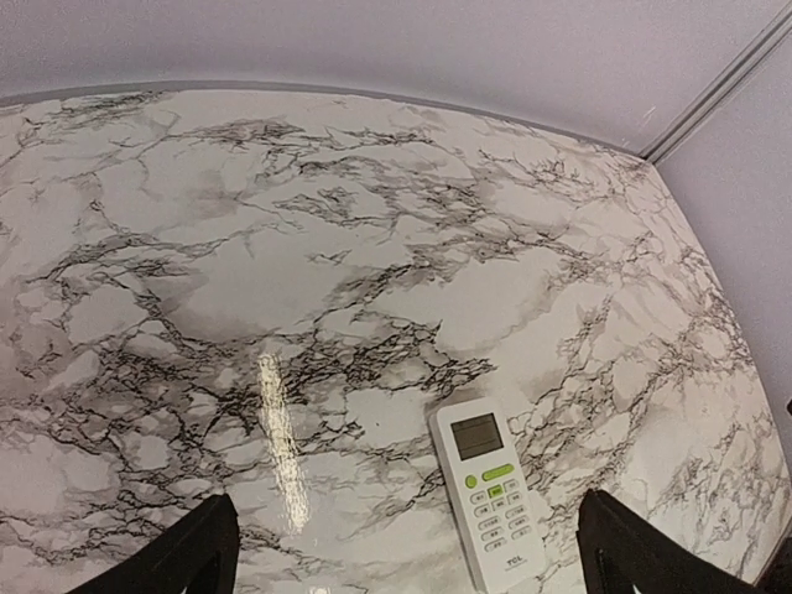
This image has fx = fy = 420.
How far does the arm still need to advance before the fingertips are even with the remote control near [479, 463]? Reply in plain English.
5.4 in in the pointing direction.
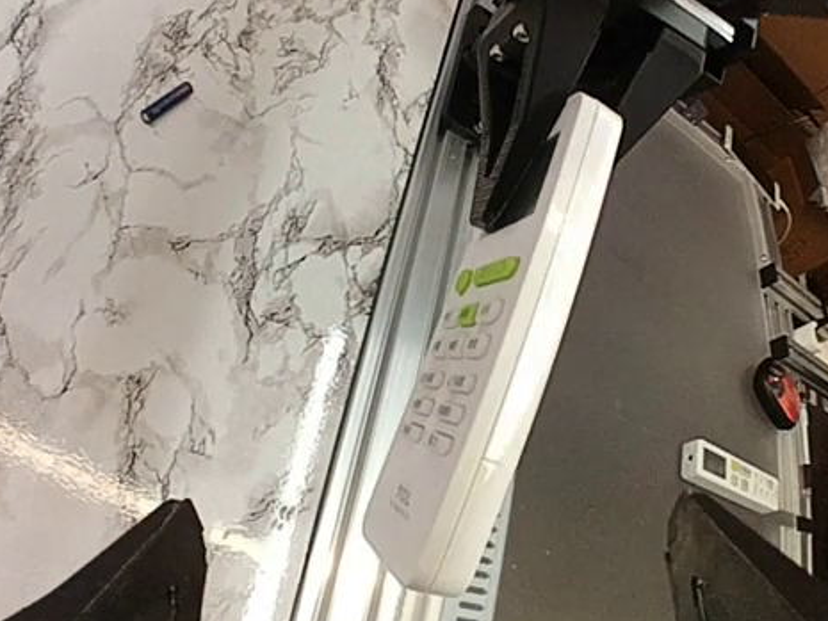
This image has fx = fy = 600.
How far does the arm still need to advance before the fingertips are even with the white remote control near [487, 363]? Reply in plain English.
2.0 in in the pointing direction.
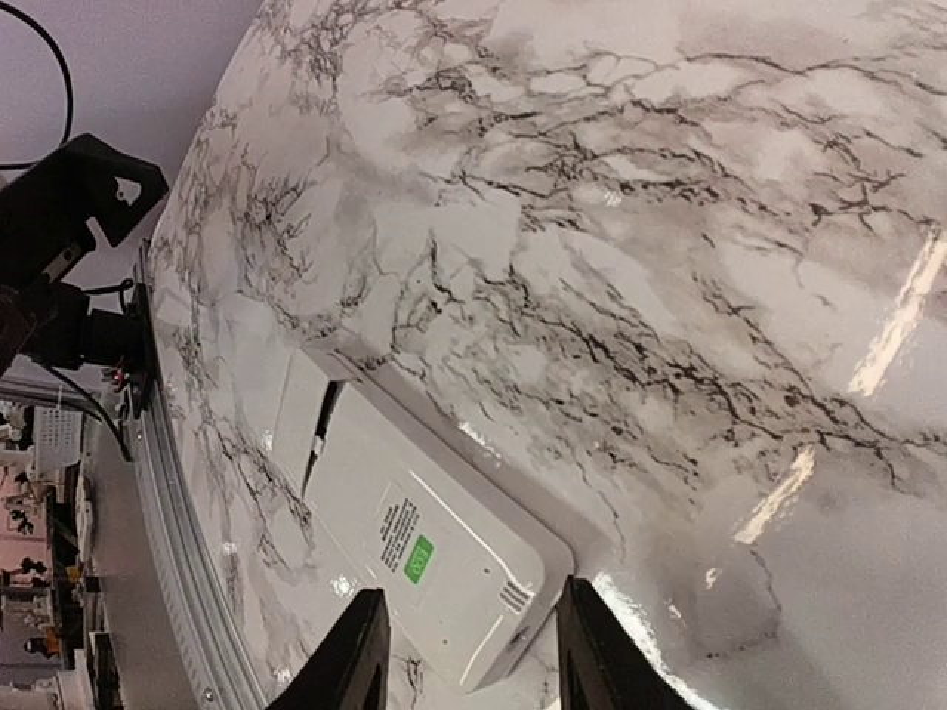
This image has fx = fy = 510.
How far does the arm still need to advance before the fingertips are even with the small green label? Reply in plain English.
1.5 in in the pointing direction.
